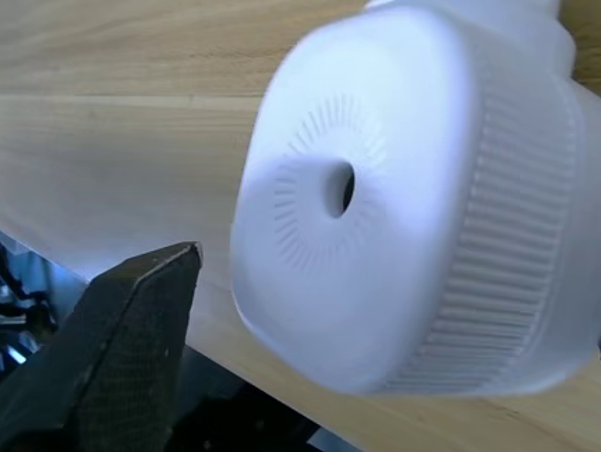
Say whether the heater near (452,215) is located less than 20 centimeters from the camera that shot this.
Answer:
Yes
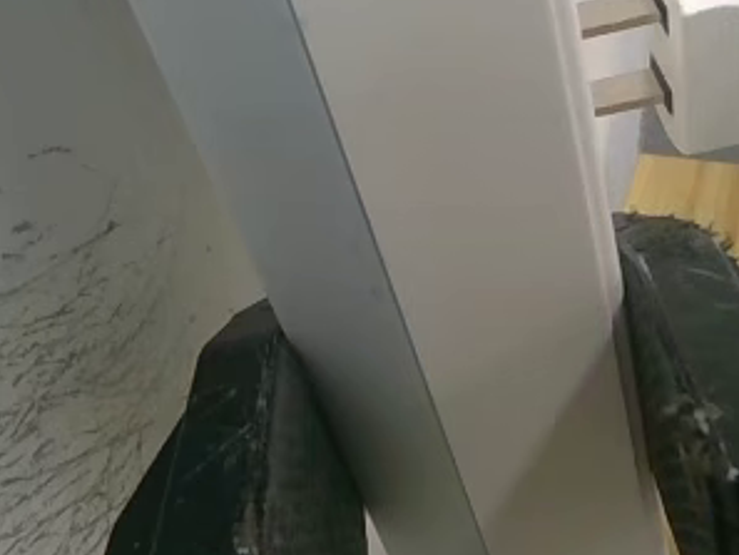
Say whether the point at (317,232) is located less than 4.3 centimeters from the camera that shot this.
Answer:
No
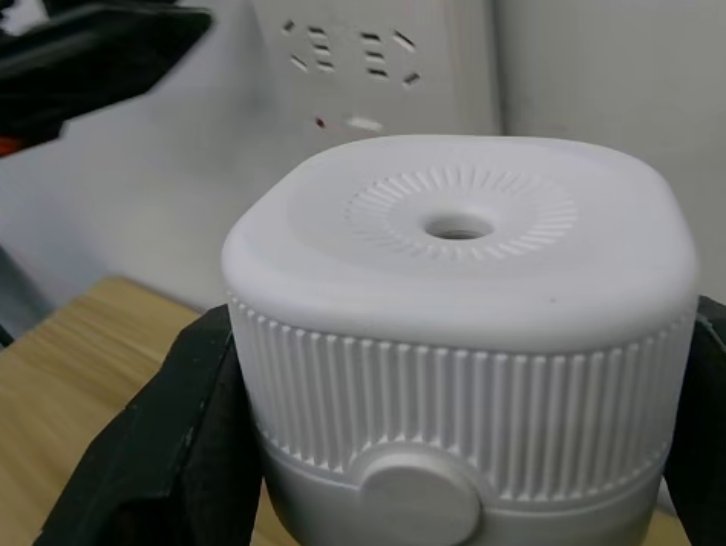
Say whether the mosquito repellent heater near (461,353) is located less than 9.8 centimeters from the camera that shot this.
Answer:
Yes
